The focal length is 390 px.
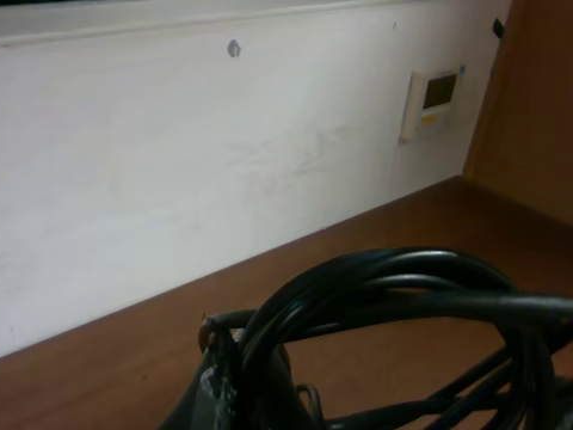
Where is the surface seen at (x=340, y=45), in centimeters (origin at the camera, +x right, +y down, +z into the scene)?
(7.5, -24.0, 55.9)

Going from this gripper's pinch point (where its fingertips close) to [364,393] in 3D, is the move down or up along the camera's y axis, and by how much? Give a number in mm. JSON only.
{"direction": "down", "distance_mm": 172}

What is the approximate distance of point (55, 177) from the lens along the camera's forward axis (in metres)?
0.409

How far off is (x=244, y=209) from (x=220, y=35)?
24.8 centimetres

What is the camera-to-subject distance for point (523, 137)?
808mm

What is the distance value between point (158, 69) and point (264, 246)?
13.20 inches

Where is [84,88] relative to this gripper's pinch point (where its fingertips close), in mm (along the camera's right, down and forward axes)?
(-203, -167, 293)

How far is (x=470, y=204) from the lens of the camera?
81.4 cm

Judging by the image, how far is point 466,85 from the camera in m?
0.779

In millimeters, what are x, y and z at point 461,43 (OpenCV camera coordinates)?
(307, -304, 714)

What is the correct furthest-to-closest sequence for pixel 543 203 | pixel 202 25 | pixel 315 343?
pixel 543 203 > pixel 315 343 > pixel 202 25

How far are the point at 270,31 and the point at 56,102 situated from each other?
0.267m

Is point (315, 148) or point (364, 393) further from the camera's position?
point (315, 148)

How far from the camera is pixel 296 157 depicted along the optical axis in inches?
23.89

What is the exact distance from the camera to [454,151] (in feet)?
2.847

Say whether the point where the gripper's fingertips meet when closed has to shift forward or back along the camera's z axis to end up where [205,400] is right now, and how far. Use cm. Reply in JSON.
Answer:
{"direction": "back", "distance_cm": 3.3}

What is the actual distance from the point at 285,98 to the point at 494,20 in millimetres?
466

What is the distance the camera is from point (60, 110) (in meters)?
0.383

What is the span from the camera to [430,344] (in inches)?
20.43

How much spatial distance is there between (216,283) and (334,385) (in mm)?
233

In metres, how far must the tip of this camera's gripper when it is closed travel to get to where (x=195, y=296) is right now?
0.499

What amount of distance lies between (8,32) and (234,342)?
15.92 inches

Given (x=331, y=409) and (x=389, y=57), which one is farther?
(x=389, y=57)

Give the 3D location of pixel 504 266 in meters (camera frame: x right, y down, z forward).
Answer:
(0.348, 0.084, 0.656)

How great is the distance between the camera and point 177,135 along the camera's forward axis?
474mm

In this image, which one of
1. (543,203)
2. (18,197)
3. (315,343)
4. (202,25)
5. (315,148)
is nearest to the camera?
(18,197)
